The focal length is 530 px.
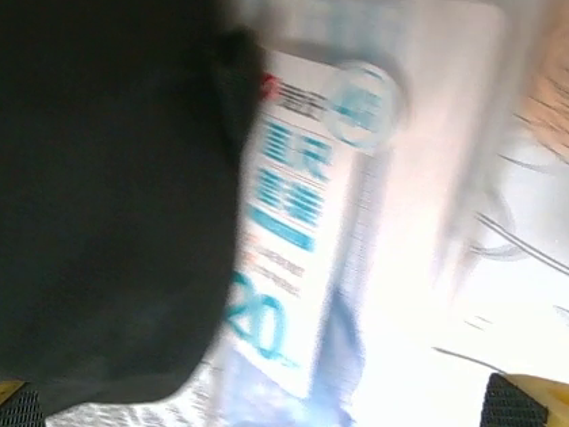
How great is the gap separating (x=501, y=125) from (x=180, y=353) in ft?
0.430

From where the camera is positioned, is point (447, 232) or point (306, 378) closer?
point (447, 232)

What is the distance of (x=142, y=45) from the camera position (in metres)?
0.145

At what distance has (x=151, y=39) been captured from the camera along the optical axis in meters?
0.147

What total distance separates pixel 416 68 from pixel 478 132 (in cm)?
2.3

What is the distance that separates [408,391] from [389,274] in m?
0.036

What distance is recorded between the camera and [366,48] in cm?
14.7

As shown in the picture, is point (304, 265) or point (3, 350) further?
point (304, 265)

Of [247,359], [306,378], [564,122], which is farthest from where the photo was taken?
[247,359]

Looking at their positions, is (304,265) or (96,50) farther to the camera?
(304,265)

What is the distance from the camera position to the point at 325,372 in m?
0.184

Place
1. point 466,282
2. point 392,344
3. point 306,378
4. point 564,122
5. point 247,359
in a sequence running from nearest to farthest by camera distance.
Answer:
point 564,122 < point 466,282 < point 392,344 < point 306,378 < point 247,359

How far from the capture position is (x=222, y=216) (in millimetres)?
179

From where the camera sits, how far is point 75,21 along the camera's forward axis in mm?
130

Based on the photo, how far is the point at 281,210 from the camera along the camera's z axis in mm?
183

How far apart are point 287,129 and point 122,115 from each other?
0.055 metres

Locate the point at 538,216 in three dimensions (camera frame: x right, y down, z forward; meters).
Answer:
(0.059, 0.001, 0.126)

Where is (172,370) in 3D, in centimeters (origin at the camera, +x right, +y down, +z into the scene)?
(-4.2, 5.8, 19.6)

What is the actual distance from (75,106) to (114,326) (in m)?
0.066

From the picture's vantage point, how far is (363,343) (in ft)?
0.558

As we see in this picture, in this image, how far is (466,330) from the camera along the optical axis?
0.145 m

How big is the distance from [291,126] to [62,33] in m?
0.074

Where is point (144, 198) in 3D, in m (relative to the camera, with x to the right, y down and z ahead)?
(-0.041, -0.004, 0.152)
